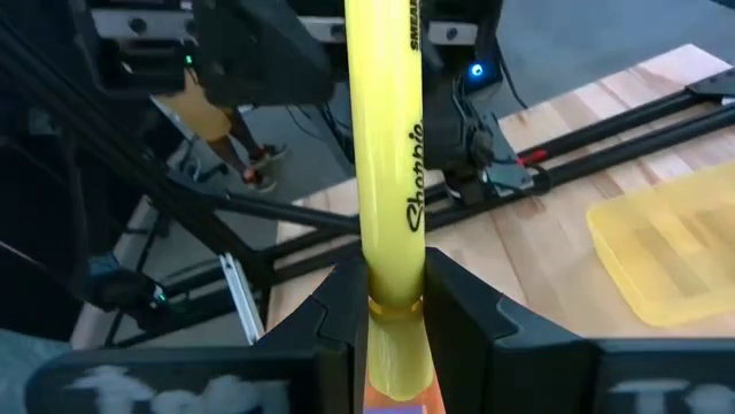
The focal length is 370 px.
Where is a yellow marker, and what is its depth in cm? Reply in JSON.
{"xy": [384, 24], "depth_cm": 8.3}
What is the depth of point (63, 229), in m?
2.317
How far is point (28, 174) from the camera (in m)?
2.204
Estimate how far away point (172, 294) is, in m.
0.695
